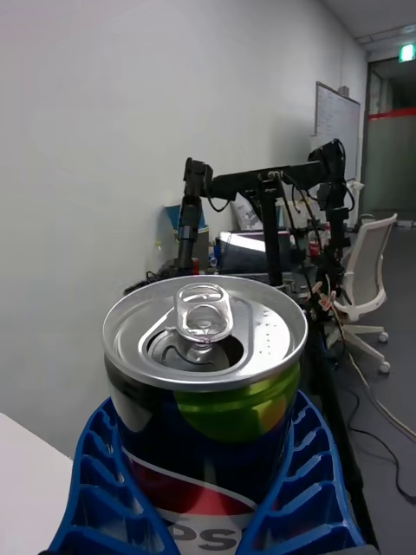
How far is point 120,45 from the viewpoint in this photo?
1.492m

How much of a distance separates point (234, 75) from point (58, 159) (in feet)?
4.993

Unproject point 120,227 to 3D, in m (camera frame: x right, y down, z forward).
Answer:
(-0.400, -0.248, 1.608)

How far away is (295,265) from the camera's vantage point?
182.4 cm

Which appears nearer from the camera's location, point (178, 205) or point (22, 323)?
point (22, 323)

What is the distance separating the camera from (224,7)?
2.100 m

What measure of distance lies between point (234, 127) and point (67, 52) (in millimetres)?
1286

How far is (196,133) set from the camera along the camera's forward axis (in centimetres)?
199.5

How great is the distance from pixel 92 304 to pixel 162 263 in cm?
49.1

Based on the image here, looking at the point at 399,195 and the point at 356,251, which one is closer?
the point at 356,251

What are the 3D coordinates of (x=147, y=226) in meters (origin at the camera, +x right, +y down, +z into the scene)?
(-0.297, -0.275, 1.756)

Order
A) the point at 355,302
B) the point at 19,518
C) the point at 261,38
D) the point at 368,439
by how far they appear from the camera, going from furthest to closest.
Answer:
the point at 261,38 → the point at 355,302 → the point at 368,439 → the point at 19,518

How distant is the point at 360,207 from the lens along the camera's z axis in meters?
6.310

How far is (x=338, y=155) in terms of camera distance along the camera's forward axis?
0.694 meters

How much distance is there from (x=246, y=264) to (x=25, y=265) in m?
1.007

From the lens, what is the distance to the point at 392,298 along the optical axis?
3113 millimetres

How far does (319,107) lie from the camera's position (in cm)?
282.3
